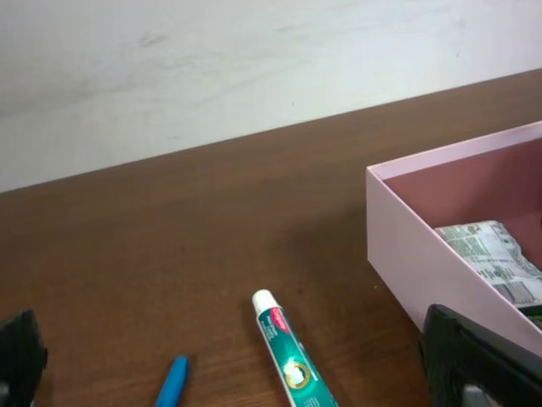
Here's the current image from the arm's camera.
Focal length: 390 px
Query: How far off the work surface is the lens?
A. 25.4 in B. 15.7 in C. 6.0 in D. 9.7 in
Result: D
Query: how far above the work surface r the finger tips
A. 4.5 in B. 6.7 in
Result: B
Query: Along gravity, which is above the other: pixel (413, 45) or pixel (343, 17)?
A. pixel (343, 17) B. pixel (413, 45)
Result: A
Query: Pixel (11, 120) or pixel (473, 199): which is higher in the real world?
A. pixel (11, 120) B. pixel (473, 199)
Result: A
